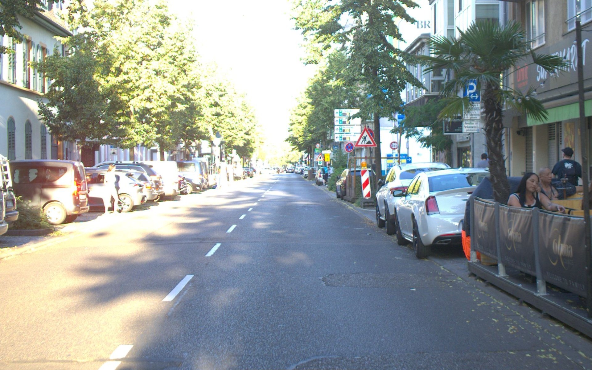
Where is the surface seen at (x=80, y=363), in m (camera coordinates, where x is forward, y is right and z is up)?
(8.36, -1.69, -1.44)

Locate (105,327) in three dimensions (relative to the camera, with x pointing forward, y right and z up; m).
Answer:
(10.19, -1.82, -1.40)

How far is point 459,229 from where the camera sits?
1741cm

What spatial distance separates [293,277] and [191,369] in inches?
264

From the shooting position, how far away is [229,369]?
799cm

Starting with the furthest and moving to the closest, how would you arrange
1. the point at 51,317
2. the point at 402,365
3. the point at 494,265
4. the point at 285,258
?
the point at 285,258 > the point at 494,265 > the point at 51,317 > the point at 402,365

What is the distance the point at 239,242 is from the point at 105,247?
2.62 metres

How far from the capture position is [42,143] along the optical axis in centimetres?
5162

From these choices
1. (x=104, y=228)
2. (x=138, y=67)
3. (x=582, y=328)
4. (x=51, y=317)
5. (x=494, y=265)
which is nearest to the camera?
(x=582, y=328)

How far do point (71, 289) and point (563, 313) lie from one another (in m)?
6.46

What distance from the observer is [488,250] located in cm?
1428

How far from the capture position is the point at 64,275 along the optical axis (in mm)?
15380

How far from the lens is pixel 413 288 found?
13.6m

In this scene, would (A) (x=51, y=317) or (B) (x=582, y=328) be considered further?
(A) (x=51, y=317)

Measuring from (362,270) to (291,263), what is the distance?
56.4 inches

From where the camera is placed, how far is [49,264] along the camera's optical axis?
17315 mm

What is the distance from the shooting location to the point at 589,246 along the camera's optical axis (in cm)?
928

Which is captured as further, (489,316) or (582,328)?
(489,316)

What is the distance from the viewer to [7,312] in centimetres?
1137

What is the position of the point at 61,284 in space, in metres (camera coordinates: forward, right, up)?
(14.22, -3.13, -1.38)

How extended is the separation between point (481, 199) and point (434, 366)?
6.89 m

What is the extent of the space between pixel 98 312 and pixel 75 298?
1.45 metres

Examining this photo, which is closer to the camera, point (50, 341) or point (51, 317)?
point (50, 341)
